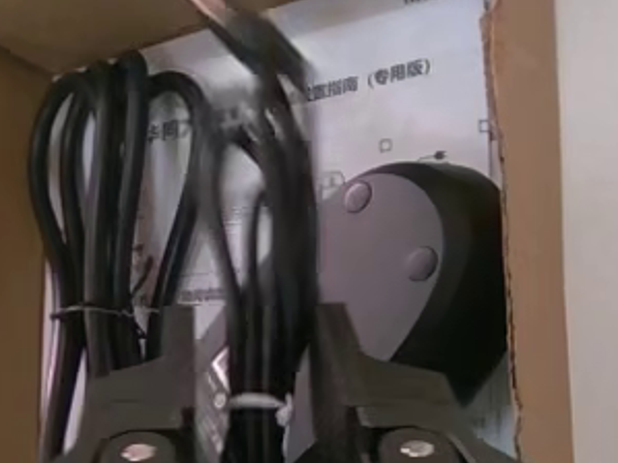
The straight-line distance between the surface at (352, 218) and the surface at (538, 364) is 2 inches.
Straight-line distance, the surface at (447, 300) to the surface at (389, 129): 3 inches.
Looking through the camera, the surface at (352, 218) is about 9 inches away.
As far as I can tell, the surface at (389, 129) is 10 inches from the camera.
As the crow flies, the surface at (317, 13) to the surface at (459, 261) is 4 inches.
